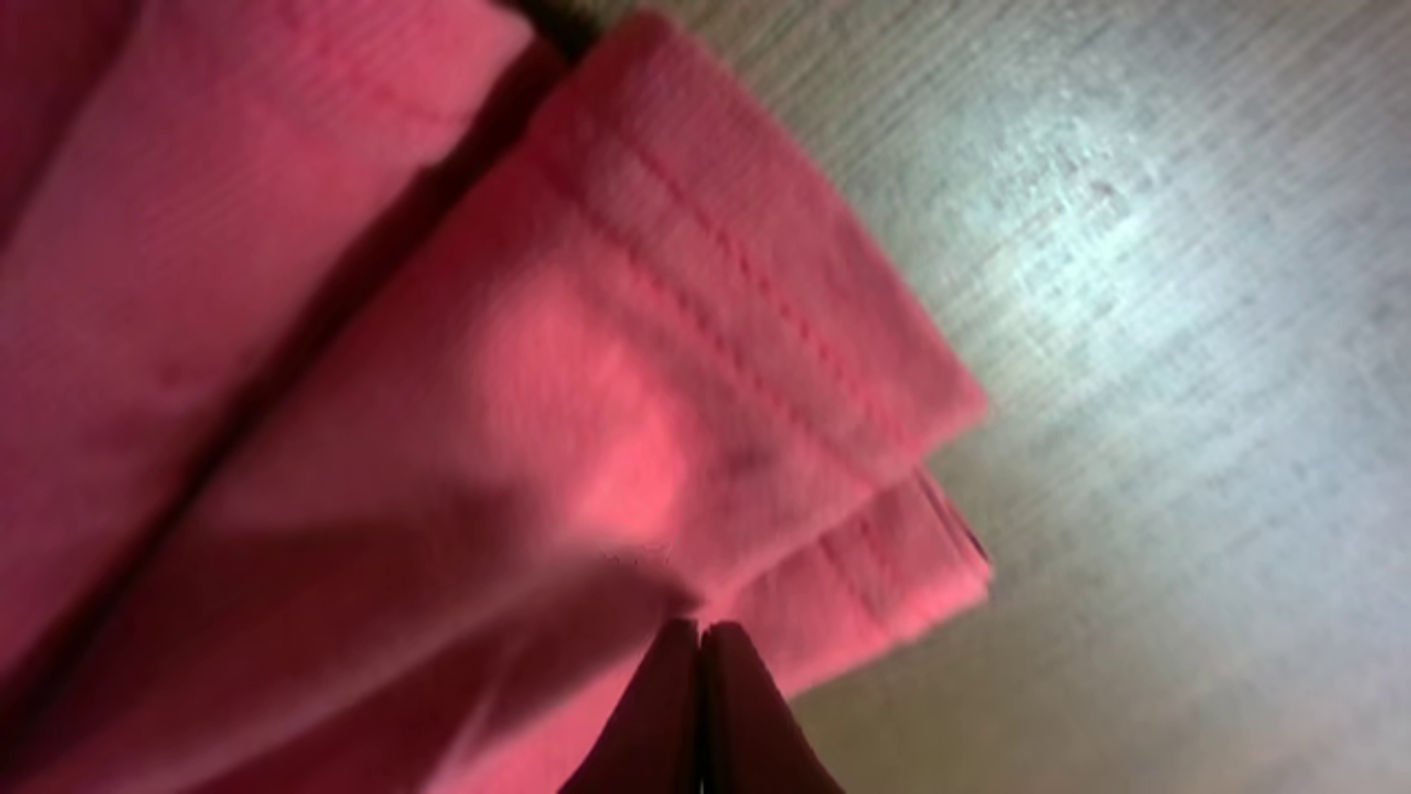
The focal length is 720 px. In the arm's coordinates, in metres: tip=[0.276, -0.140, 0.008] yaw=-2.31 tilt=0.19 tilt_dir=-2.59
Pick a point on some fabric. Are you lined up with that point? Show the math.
Fabric: at (596, 442)
Spot straight below the gripper: (683, 593)
Gap right in the picture ≈ -0.011 m
Gap up in the picture ≈ 0.029 m
Picture right, in the arm's axes = (cos(yaw), sin(yaw)) = (cos(-2.31), sin(-2.31)) = (-0.674, -0.739)
Picture up, in the arm's axes = (-sin(yaw), cos(yaw)) = (0.739, -0.674)
Move = gap right × picture right + gap up × picture up = -0.011 × (-0.674, -0.739) + 0.029 × (0.739, -0.674) = (0.029, -0.011) m
Target = tip + move = (0.276, -0.140) + (0.029, -0.011) = (0.305, -0.151) m
Distance to move = √(0.029² + (-0.011)²) = 0.031 m
Lined up (within 0.02 m)? 0.031 ≥ 0.02, so no
